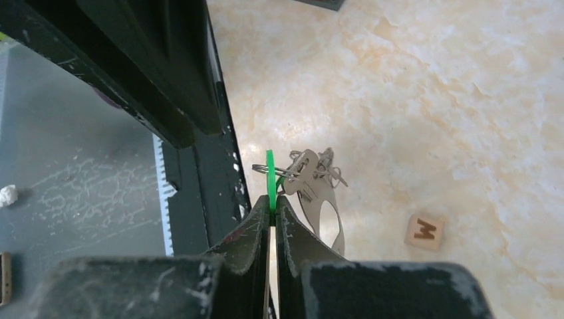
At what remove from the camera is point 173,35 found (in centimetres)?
11.6

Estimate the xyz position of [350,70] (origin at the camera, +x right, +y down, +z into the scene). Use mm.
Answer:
(92, -123, 389)

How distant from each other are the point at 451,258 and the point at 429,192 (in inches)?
2.82

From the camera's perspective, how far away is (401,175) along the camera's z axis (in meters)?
0.333

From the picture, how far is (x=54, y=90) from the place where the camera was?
0.550 m

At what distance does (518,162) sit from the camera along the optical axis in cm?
30.3

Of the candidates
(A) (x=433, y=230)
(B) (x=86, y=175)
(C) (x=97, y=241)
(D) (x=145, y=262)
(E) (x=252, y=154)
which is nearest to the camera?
(D) (x=145, y=262)

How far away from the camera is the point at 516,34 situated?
0.340 m

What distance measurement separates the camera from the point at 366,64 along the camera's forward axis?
1.262ft

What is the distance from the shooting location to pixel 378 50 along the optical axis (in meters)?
0.385

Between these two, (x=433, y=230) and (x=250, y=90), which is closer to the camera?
(x=433, y=230)

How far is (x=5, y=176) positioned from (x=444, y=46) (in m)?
0.749

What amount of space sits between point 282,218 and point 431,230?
0.232m

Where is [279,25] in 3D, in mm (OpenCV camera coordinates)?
(-5, -211, 445)

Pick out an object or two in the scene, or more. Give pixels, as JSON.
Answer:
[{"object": "green key", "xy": [270, 173]}, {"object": "thin grey keyring", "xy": [324, 207]}]

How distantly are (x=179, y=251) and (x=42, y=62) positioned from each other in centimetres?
52.7

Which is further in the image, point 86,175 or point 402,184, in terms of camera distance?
point 86,175

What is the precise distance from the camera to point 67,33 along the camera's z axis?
0.089 meters
